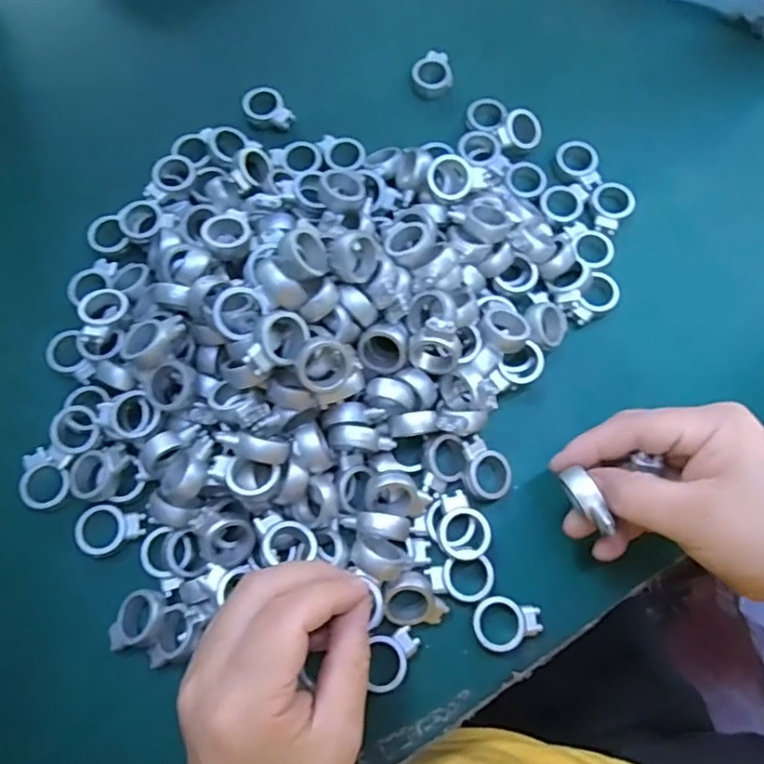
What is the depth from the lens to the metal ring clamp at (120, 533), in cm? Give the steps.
Edges: (74, 530), (145, 530)
True size parallel to the image plane ~ 3.7 cm
Size in pixels = 145 - 74 = 71 px
Focal length ~ 590 px
Depth = focal length * true size / size in pixels = 590 * 3.7 / 71 = 30.7 cm
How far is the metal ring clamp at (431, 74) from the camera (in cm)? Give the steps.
Edges: (431, 50), (431, 99)
True size parallel to the image plane ~ 3.3 cm
Size in pixels = 99 - 50 = 49 px
Depth = focal length * true size / size in pixels = 590 * 3.3 / 49 = 39.7 cm
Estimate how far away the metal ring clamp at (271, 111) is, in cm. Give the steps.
Edges: (242, 110), (291, 110)
True size parallel to the image plane ~ 3.2 cm
Size in pixels = 291 - 242 = 49 px
Depth = focal length * true size / size in pixels = 590 * 3.2 / 49 = 38.5 cm
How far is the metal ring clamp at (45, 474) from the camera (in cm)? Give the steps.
Edges: (43, 447), (43, 510)
True size parallel to the image plane ~ 3.4 cm
Size in pixels = 510 - 447 = 63 px
Depth = focal length * true size / size in pixels = 590 * 3.4 / 63 = 31.8 cm
